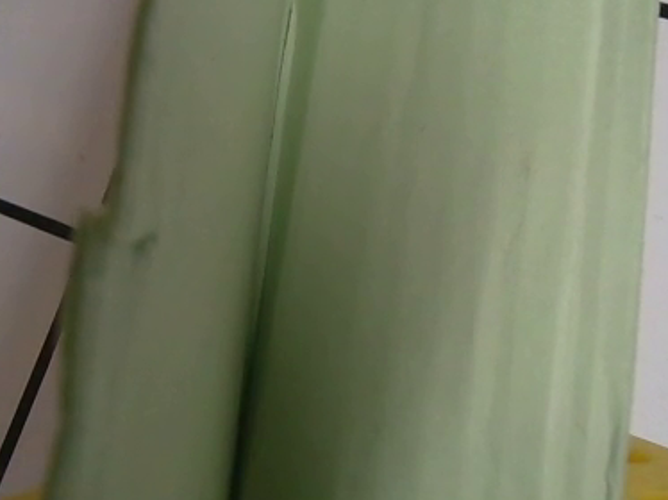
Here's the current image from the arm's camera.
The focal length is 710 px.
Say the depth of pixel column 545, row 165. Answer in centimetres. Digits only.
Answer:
6.0
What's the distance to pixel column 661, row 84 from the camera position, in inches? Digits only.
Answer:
6.2
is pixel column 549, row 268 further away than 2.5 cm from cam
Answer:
Yep
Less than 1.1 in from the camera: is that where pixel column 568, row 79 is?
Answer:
Nope
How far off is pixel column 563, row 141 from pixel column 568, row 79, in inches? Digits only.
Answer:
0.2
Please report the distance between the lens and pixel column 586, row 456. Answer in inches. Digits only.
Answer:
2.3
